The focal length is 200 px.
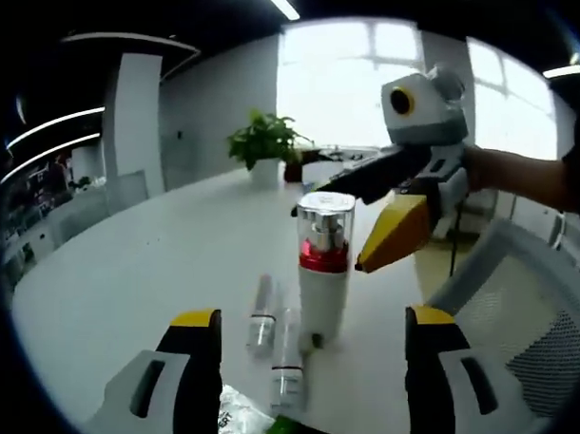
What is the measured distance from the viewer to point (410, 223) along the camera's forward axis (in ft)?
0.305

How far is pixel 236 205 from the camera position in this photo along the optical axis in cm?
68.2

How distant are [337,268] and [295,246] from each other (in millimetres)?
273

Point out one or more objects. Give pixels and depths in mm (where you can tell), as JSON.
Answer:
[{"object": "white bottle", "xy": [322, 279], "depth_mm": 140}, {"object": "potted plant", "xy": [266, 141], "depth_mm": 837}, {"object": "white table", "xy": [153, 275], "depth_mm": 313}, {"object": "mesh chair", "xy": [538, 333]}]

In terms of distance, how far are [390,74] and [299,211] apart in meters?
2.395

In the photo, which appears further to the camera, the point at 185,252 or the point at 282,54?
the point at 282,54

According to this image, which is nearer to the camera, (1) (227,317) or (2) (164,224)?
(1) (227,317)

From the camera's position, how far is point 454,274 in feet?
0.631

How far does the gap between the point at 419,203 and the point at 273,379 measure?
0.604ft

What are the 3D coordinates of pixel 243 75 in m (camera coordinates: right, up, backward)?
(-0.617, 1.776, -2.034)

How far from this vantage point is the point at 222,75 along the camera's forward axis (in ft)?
6.867

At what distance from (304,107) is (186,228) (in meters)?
2.020

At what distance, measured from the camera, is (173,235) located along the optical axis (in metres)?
0.478

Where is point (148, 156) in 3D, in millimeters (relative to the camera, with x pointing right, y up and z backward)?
(-1845, 796, -2059)

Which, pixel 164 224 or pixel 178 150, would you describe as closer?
pixel 164 224

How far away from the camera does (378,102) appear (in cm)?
176.5

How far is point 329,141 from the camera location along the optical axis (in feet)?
6.889

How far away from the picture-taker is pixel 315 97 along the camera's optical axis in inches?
77.10
